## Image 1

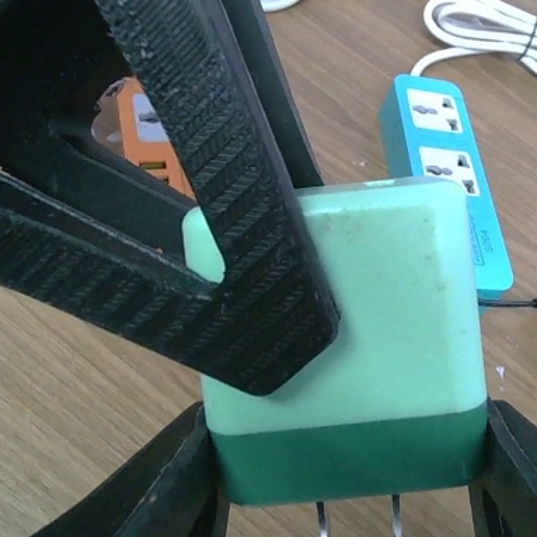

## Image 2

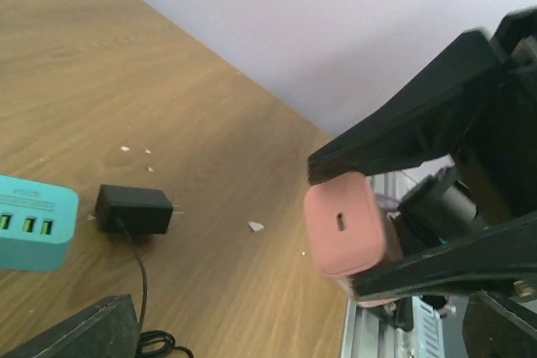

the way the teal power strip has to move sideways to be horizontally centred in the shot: right.
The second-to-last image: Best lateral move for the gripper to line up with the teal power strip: right.
